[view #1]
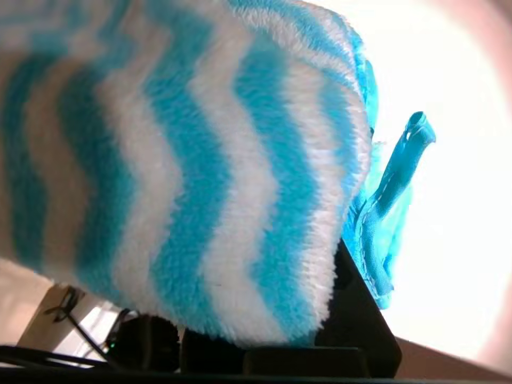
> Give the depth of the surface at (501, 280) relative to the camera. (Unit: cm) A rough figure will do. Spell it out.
Sixty-four centimetres
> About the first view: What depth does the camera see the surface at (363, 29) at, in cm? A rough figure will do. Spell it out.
Forty-four centimetres
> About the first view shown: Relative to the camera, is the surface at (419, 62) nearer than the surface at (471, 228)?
Yes
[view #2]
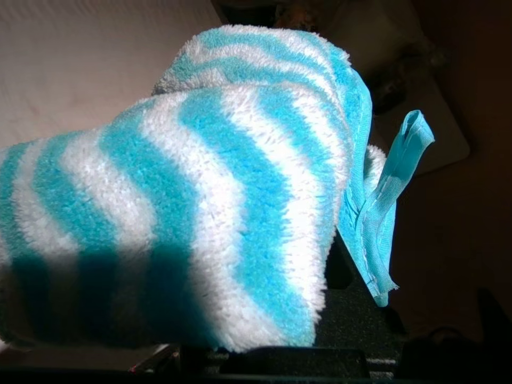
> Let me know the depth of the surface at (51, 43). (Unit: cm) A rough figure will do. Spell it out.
Forty-six centimetres
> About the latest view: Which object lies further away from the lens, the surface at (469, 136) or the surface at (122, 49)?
The surface at (469, 136)
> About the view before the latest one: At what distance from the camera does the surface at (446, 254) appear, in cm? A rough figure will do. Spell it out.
Fifty-seven centimetres
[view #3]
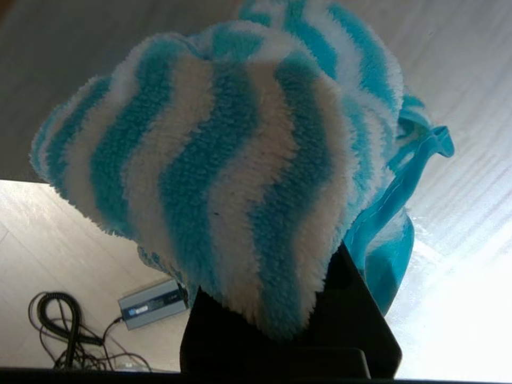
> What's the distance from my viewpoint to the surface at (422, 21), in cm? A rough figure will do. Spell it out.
Twenty-five centimetres
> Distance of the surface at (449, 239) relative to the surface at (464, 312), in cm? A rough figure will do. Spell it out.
Five centimetres
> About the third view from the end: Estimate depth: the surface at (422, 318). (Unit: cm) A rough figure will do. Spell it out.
Fifty-six centimetres
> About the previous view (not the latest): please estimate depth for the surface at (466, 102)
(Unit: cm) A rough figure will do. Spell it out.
Sixty-two centimetres
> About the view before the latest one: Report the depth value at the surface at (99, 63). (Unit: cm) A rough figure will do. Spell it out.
Forty-eight centimetres
